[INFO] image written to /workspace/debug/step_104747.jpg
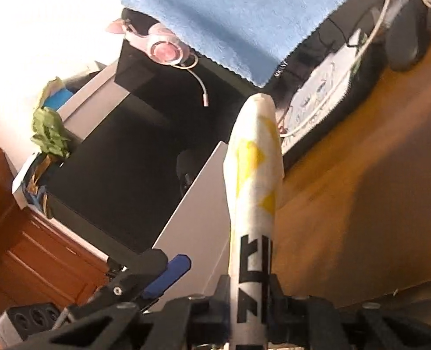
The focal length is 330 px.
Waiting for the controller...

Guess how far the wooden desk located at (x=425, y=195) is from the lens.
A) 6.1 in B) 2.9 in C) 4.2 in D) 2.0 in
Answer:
A
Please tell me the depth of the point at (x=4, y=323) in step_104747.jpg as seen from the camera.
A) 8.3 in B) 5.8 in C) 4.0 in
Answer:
A
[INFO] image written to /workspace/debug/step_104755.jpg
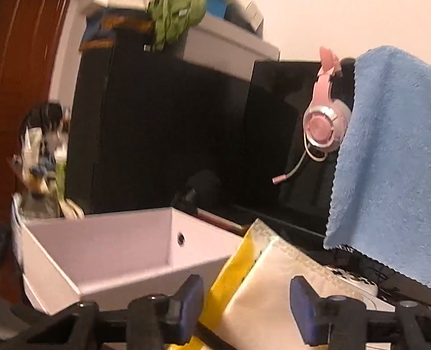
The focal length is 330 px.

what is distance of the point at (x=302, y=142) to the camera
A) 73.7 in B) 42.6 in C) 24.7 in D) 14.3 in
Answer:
C
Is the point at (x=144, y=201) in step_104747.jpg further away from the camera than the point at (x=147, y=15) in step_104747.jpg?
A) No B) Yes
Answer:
B
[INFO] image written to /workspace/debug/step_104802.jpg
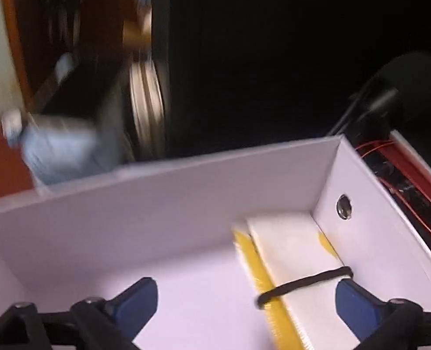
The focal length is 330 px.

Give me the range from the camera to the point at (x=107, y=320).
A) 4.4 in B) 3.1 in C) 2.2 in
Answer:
B
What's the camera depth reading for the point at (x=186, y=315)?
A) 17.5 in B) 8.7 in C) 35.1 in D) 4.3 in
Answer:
B
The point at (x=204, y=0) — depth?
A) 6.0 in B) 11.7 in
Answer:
B
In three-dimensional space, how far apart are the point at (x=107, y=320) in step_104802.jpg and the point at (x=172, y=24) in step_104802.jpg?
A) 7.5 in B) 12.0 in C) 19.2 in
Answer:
B
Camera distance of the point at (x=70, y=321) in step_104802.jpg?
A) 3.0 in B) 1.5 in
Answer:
A
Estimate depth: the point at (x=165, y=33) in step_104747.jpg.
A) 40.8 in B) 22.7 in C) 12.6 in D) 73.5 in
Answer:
B
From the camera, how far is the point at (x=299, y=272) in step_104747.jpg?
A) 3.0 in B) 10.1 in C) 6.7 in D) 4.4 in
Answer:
B
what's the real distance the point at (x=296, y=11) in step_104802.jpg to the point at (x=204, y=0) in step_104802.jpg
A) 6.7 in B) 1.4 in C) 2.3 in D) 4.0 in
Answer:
D
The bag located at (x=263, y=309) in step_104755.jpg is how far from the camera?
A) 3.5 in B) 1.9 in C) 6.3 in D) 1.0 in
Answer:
C
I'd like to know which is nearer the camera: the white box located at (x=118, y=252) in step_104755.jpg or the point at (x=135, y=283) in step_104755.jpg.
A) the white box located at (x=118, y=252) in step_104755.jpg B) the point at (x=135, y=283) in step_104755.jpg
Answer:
B
